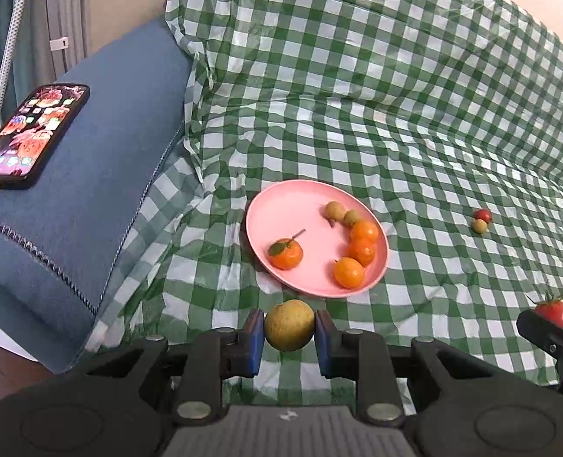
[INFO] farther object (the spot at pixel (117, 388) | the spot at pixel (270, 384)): spot at pixel (270, 384)
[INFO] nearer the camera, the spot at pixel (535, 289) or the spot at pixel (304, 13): spot at pixel (535, 289)
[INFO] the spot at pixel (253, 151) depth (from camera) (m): 0.540
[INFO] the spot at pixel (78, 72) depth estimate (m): 0.337
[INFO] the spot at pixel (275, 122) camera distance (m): 0.606
